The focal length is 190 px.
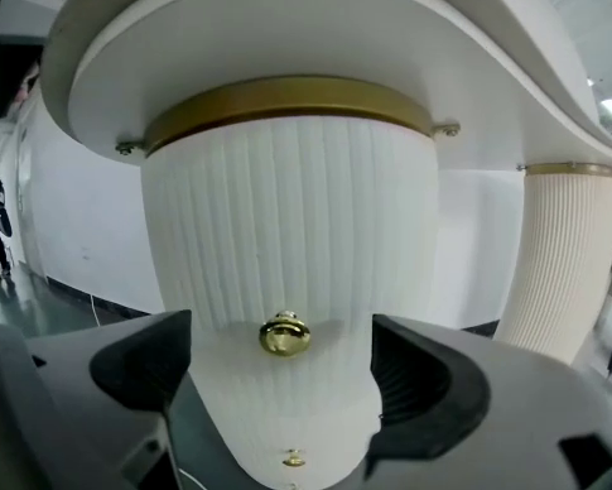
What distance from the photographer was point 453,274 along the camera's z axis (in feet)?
2.191

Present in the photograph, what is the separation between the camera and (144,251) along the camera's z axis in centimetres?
74.2

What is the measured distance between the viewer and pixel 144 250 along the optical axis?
29.15 inches

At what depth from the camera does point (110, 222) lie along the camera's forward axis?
709 mm

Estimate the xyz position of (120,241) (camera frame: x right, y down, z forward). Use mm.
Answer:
(-966, 7, 735)

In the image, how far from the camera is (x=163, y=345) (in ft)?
0.198

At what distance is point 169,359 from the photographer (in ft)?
0.207

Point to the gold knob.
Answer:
(284, 337)

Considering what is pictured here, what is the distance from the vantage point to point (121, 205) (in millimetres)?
683

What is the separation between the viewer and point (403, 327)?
0.230 ft
